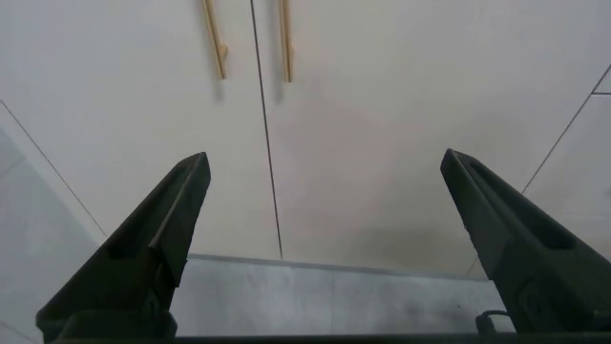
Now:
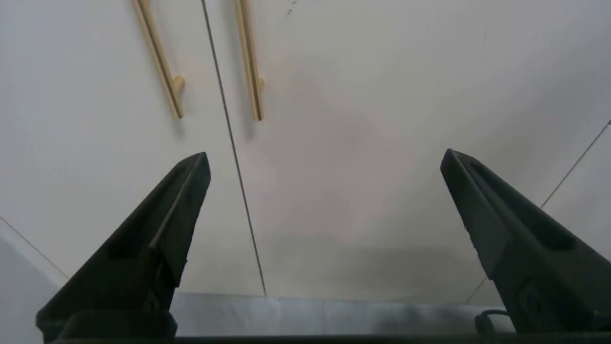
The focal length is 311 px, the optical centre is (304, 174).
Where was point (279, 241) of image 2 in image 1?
[297, 203]
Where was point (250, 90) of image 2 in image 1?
[284, 55]
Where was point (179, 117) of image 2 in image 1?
[222, 78]
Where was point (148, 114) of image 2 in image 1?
[195, 77]
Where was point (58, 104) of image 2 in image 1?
[122, 68]
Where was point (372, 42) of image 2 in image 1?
[385, 17]
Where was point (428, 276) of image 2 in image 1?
[432, 245]
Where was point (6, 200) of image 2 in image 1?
[65, 156]
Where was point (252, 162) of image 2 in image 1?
[279, 125]
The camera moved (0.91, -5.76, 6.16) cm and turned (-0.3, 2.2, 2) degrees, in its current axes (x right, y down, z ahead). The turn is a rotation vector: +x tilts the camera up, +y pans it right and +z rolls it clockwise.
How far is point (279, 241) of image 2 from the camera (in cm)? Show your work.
In image 1: (297, 203)
Lens distortion: small
Without the rotation = (297, 203) rotated by (0.3, -2.2, -2) degrees = (286, 202)
Parallax in y = 202 - 241 = -39 px
Pixels from centre = 202 - 174 = 28 px
Depth = (focal length * move down - pixels from centre * move ahead) / parallax = (311 * (-5.76) - 28 * 6.16) / (-39) = (-1791.36 - 172.48) / (-39) = -1963.84 / (-39) = 50.4 cm
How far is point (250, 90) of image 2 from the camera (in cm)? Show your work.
In image 1: (284, 55)
Lens distortion: small
Without the rotation = (284, 55) rotated by (0.3, -2.2, -2) degrees = (268, 54)
Parallax in y = 54 - 90 = -36 px
Pixels from centre = 54 - 174 = -120 px
Depth = (focal length * move down - pixels from centre * move ahead) / parallax = (311 * (-5.76) - (-120) * 6.16) / (-36) = (-1791.36 - (-739.2)) / (-36) = -1052.16 / (-36) = 29.2 cm
